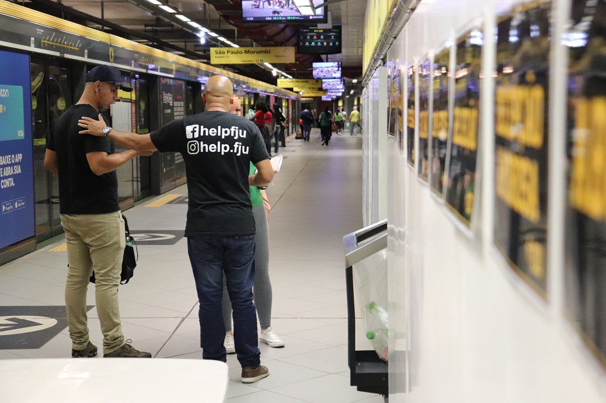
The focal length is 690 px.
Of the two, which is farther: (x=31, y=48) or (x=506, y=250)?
(x=31, y=48)

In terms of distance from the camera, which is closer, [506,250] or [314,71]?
[506,250]

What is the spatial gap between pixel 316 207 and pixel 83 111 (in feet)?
23.6

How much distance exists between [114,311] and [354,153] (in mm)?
19430

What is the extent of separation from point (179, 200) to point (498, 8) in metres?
11.2

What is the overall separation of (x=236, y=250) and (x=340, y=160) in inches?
672

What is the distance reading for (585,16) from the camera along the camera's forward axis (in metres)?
0.51

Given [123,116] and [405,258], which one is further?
[123,116]

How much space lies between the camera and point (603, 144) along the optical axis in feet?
1.61

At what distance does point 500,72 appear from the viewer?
777mm

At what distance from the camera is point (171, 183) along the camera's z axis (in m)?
13.5

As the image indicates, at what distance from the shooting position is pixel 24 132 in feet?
23.0

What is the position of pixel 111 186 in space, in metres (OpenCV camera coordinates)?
(-1.05, -0.08, 3.77)

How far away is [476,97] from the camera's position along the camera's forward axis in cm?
92

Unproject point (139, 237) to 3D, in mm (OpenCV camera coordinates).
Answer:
(-1930, 425, 8086)

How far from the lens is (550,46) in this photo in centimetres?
59

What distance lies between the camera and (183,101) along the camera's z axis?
14484 mm

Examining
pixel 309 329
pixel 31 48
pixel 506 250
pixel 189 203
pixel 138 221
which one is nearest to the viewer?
pixel 506 250

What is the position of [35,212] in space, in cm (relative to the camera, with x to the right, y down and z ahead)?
(-292, 12, 750)

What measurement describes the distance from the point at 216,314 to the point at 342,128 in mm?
44482

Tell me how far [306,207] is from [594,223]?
10.2m

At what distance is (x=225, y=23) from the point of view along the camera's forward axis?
866 inches

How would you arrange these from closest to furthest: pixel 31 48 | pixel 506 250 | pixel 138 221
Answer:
pixel 506 250
pixel 31 48
pixel 138 221
